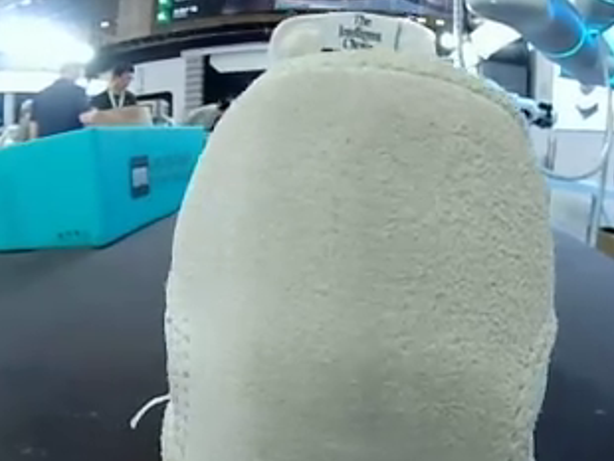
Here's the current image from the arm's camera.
Q: Guess how far the spot at (133, 135) is from the lens.
A: 20.2 inches, roughly.
Q: Guess how far the spot at (64, 283) is from the lens.
A: 13.1 inches, roughly.
Q: Guess how far the spot at (96, 159) is from the lens.
A: 17.0 inches, roughly.
Q: Guess how far the spot at (42, 357) is from the lens.
A: 8.2 inches, roughly.
Q: Guess how far the spot at (496, 74) is from the lens.
A: 185.9 inches, roughly.
